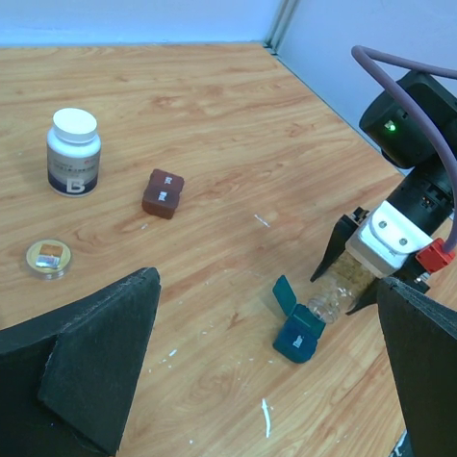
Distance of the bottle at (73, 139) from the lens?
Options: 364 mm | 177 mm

364 mm

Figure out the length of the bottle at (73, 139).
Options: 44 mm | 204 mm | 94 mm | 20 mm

94 mm

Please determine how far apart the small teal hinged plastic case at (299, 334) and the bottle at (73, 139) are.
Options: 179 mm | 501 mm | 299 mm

299 mm

